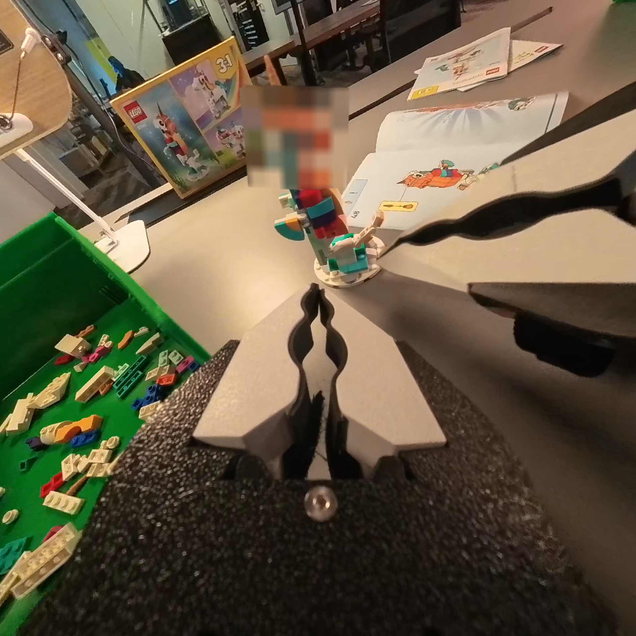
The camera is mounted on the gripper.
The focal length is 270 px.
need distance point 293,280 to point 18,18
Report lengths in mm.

It comes to 370 mm.

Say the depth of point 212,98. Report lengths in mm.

Somewhere near 393 mm.

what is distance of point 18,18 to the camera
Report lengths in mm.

About 259 mm from the camera.

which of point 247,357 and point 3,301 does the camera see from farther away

Point 3,301 is further.

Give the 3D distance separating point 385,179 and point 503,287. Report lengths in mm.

Approximately 231 mm.

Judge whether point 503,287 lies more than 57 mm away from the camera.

Yep

